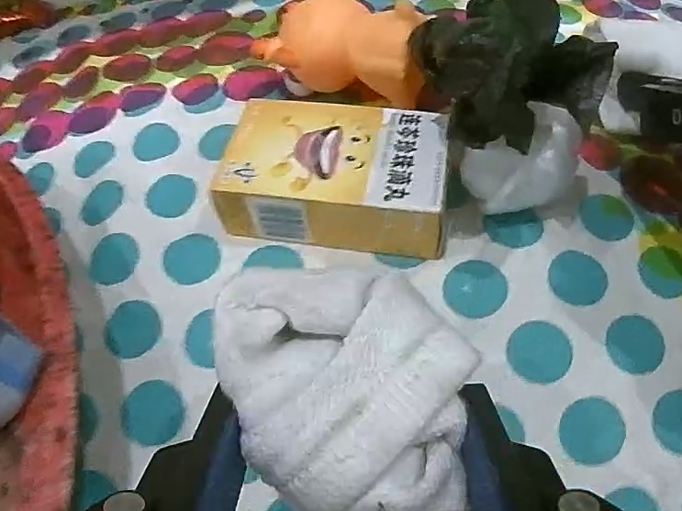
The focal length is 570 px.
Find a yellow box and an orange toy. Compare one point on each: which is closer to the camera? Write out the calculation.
Yellow box: pixel (336, 175), depth: about 20.2 cm
Orange toy: pixel (331, 43), depth: about 24.0 cm
Comparison: 20.2 < 24.0
Answer: yellow box
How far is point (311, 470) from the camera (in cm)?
9.9
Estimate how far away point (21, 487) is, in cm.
16.8
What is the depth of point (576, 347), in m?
0.19
